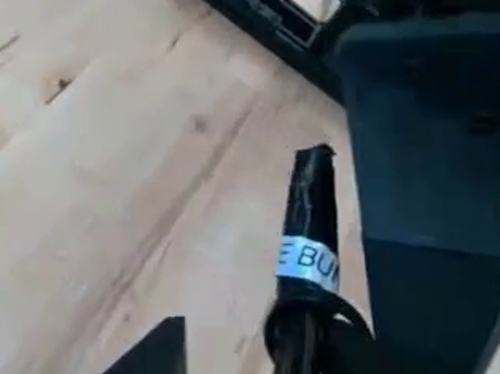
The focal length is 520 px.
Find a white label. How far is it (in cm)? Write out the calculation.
Position in the image: (306, 264)
Edges: (279, 253), (338, 270)
Size in pixels = sqrt((338 - 279)^2 + (270 - 253)^2) = 61 px
Real size ≈ 1.3 cm
Distance from the camera = focal length * real size / size in pixels = 520 * 1.3 / 61 = 11.1 cm
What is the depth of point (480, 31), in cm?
9.4
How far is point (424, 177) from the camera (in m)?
0.101
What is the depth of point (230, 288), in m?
0.373
